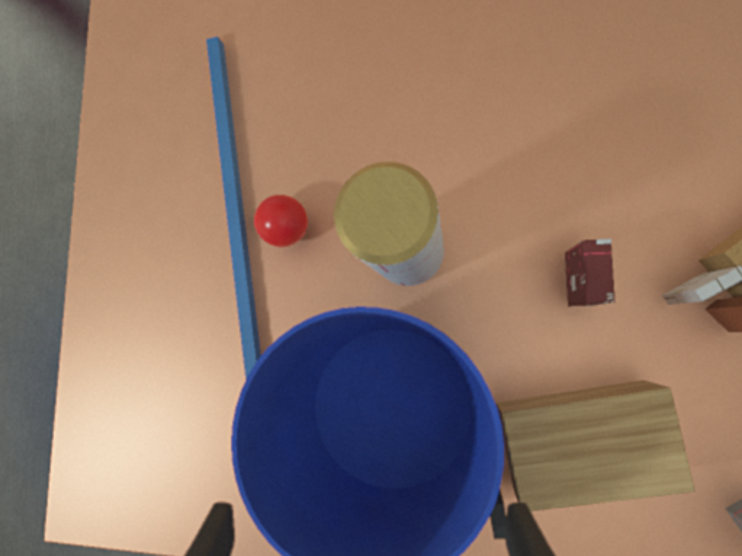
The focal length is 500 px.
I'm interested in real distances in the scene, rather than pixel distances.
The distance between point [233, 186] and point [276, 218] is 6.4 centimeters.
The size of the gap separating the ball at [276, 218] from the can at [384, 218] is 5.1 centimeters.
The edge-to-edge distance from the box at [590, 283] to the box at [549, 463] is 5.6 centimeters.
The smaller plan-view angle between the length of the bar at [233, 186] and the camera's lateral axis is 82°.
